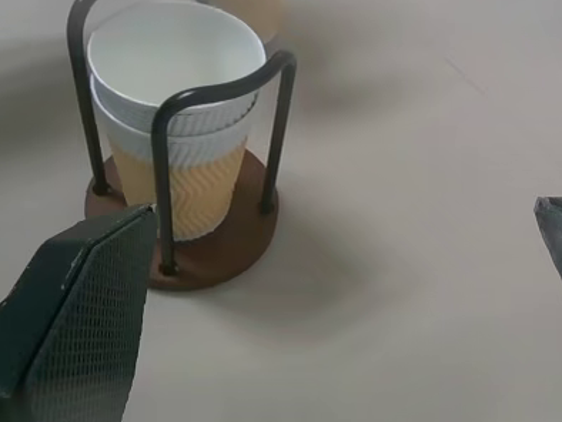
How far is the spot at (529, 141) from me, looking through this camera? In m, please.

Roughly 0.387 m.

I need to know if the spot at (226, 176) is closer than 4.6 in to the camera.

No.

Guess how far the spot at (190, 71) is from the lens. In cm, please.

Roughly 23.7 cm.

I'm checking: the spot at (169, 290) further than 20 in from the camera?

No.

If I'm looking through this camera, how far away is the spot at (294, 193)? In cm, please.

Roughly 33.0 cm.

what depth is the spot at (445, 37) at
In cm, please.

Roughly 45.4 cm.

